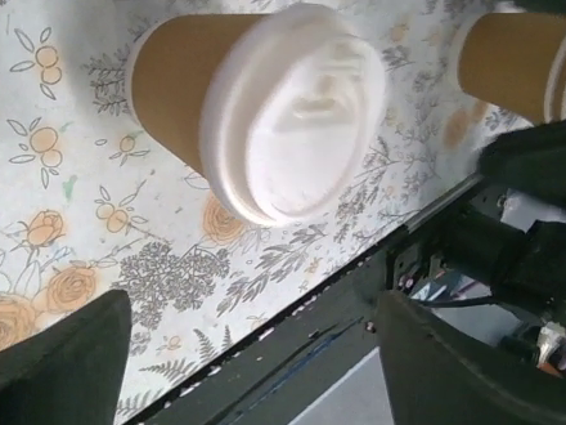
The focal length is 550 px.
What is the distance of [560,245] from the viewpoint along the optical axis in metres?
0.476

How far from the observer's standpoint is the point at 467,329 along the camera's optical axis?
0.716m

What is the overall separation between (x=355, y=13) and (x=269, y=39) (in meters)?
0.187

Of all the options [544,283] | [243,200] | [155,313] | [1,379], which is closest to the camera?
[1,379]

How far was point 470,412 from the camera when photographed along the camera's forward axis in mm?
87

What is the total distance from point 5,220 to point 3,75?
6.6 cm

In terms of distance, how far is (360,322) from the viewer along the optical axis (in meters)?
0.511

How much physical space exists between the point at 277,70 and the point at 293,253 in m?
0.227

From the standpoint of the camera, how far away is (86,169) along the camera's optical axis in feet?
0.880

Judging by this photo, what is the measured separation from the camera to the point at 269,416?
46.0cm

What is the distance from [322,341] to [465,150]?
0.752 feet

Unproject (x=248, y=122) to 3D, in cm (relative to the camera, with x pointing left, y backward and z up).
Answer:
(1.2, -19.7, 3.2)

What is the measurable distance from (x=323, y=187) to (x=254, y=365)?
22.9 cm

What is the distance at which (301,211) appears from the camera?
9.29 inches

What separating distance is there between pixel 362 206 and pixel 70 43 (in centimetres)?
26.9

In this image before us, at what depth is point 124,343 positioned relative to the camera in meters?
0.143

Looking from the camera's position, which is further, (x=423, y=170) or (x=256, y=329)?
(x=423, y=170)

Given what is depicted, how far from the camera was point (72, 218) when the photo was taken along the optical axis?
0.272 m

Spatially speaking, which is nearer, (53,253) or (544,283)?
(53,253)

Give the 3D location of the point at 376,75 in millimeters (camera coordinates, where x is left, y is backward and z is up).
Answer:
(-38, -230, 56)

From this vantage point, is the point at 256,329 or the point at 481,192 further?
the point at 481,192

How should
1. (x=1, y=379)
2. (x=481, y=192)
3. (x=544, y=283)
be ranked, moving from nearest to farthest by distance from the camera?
(x=1, y=379) < (x=544, y=283) < (x=481, y=192)

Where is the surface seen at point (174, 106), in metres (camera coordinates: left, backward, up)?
(0.045, -0.227, 0.044)
